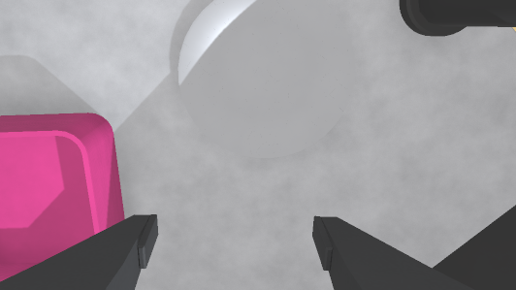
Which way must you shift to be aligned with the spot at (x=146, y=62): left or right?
Left.
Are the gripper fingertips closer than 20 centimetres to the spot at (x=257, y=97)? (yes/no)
No.
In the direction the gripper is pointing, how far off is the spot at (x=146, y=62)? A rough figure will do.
About 32 centimetres.
